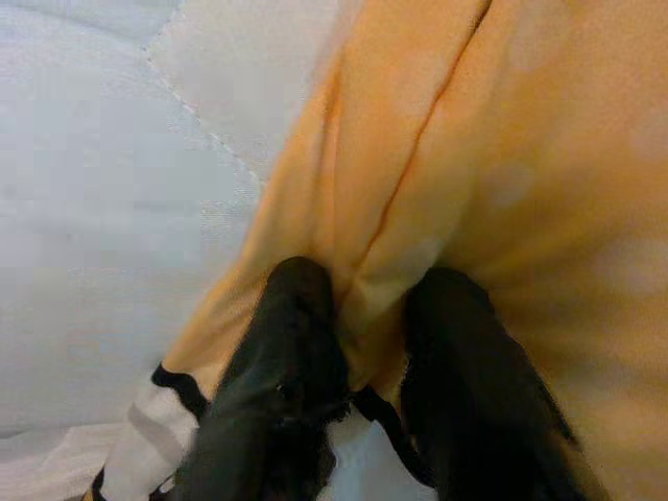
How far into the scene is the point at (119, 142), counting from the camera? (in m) 0.091 m
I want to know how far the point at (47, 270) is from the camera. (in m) 0.097 m
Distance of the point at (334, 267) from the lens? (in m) 0.088 m
